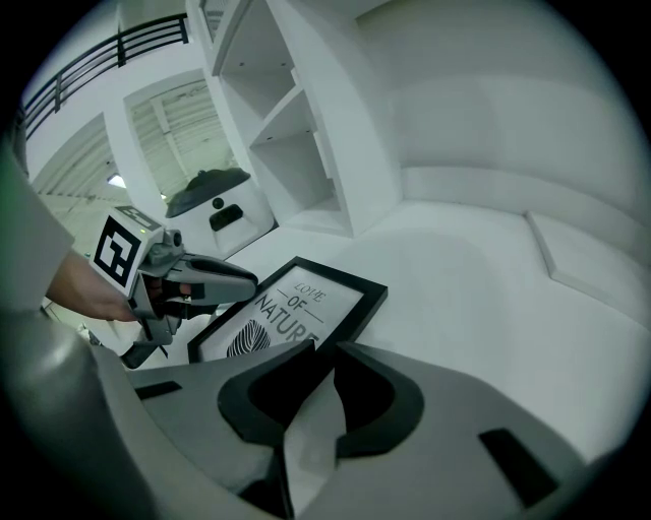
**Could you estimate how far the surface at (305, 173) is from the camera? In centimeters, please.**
45.0 cm.

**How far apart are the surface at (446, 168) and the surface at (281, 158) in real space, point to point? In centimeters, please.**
42.2 cm.

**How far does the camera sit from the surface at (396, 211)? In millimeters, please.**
311 mm.

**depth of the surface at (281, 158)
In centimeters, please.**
38.4 cm.

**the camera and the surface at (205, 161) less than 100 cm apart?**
No.

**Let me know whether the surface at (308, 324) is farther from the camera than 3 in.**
Yes.

